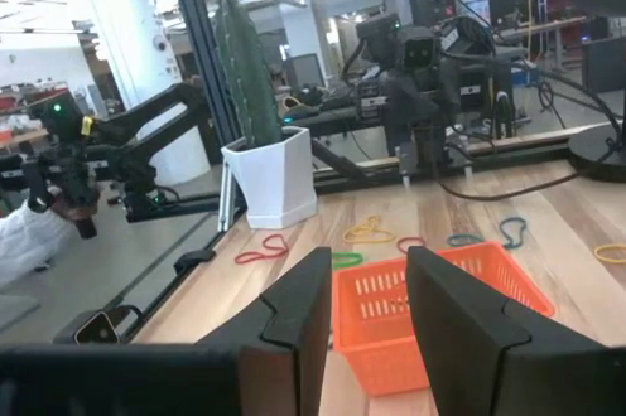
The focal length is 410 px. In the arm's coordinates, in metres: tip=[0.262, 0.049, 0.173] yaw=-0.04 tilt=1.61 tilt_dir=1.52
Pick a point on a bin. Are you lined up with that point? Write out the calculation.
Bin: at (381, 325)
Going straight down, the gripper lands: below the image
Offset right in the image ≈ 0.003 m
Offset up in the image ≈ 0.223 m
Image right, in the arm's axes = (cos(yaw), sin(yaw)) = (cos(-0.04), sin(-0.04)) = (0.999, -0.040)
Image up, in the arm's axes = (-sin(yaw), cos(yaw)) = (0.040, 0.999)
Move = offset right × image right + offset up × image up = 0.003 × (0.999, -0.040) + 0.223 × (0.040, 0.999) = (0.012, 0.223) m
Target = tip + move = (0.262, 0.049) + (0.012, 0.223) = (0.274, 0.272) m
Length of the move = √(0.012² + 0.223²) = 0.223 m
Lined up (within 0.02 m)? 0.223 ≥ 0.02, so no
